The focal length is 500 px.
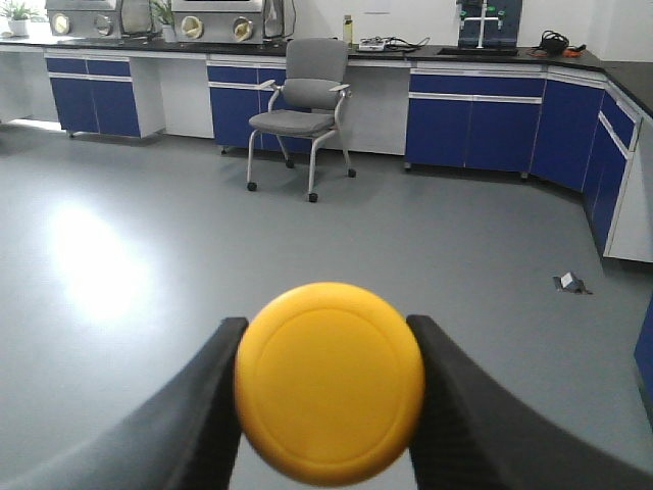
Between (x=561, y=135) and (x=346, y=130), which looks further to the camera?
(x=346, y=130)

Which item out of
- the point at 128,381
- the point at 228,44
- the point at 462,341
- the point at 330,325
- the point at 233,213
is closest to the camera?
the point at 330,325

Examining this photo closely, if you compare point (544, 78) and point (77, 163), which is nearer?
point (544, 78)

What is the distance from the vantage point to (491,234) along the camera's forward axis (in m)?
2.615

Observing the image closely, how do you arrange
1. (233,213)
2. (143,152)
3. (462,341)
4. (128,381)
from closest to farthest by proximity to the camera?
(128,381)
(462,341)
(233,213)
(143,152)

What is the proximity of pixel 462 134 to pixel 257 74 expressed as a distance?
1.469 meters

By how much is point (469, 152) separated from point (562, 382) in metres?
1.964

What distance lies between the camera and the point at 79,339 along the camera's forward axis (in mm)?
1849

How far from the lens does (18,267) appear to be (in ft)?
7.687

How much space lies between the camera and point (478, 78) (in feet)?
10.201

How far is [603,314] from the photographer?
195.9 centimetres

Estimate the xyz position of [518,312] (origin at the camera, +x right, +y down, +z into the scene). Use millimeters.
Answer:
(756, 331, 1982)

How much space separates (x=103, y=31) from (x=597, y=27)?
3552 mm

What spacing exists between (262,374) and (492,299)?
6.906 feet

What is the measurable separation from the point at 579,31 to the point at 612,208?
6.025 feet

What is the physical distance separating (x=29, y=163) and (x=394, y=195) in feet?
8.965

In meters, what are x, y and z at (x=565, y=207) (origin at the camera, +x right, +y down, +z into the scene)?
(1.378, -0.119, 2.911)

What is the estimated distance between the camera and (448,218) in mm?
2807

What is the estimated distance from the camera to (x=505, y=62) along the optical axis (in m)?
3.024

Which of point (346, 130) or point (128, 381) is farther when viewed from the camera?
point (346, 130)

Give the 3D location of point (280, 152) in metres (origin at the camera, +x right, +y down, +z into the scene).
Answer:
(-0.361, -0.602, 3.995)

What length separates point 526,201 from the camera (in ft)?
9.894

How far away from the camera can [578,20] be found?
3423 mm
